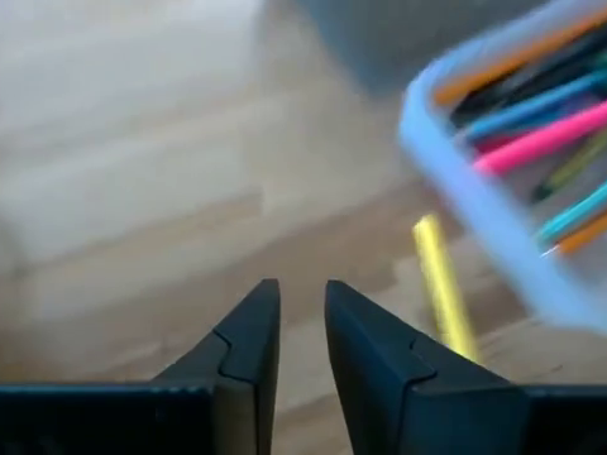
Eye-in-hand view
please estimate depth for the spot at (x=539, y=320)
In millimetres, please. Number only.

192

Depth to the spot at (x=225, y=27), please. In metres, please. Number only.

0.23

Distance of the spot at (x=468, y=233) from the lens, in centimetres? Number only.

20

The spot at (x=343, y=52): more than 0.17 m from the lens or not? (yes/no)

yes

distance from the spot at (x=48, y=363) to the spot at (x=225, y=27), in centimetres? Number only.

20

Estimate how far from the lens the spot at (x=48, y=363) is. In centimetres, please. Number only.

17

